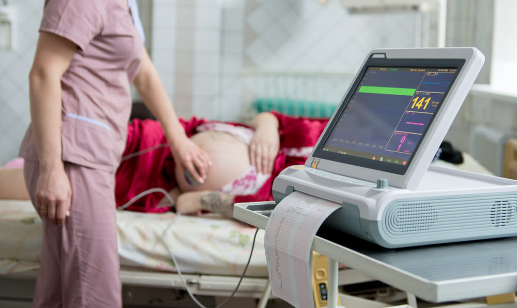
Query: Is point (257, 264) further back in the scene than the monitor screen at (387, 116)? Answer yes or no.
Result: yes
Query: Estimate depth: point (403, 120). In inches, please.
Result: I'd estimate 53.3 inches.
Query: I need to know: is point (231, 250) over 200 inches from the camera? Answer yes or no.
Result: no
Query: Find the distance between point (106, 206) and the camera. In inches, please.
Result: The camera is 68.2 inches from point (106, 206).
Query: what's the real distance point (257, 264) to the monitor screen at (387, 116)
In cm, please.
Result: ~70.6 centimeters
